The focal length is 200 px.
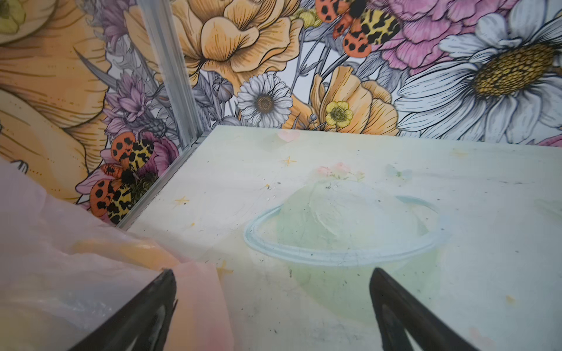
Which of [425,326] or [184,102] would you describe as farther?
[184,102]

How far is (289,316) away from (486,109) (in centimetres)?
50.5

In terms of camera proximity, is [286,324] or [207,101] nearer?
[286,324]

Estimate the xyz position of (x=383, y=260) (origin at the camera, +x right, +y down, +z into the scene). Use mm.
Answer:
(128, 100, 229)

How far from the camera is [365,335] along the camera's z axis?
0.18 metres

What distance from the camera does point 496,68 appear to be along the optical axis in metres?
0.34

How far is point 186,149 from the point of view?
496 mm

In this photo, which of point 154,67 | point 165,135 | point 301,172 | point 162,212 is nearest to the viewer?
point 162,212

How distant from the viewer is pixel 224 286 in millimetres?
213

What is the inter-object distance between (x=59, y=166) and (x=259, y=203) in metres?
0.26

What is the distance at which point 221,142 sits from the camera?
442 millimetres

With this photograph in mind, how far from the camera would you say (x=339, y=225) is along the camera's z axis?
268 millimetres

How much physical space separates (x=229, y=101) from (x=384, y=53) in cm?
33.2

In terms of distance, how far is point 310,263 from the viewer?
0.23m

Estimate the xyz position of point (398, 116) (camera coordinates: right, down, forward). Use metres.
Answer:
(0.266, -0.104, 0.419)

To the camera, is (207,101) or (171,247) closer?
(171,247)

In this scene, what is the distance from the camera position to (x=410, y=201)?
0.968 ft

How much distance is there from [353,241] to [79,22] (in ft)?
1.47

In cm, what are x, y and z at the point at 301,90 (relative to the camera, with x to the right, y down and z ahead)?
(6.0, -15.8, 42.5)

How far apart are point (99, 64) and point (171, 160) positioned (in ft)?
0.69

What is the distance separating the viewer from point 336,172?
35.1 cm

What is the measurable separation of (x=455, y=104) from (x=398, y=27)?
7.39 inches

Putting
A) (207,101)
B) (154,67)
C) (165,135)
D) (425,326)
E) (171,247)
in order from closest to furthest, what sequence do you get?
(425,326) → (171,247) → (154,67) → (165,135) → (207,101)
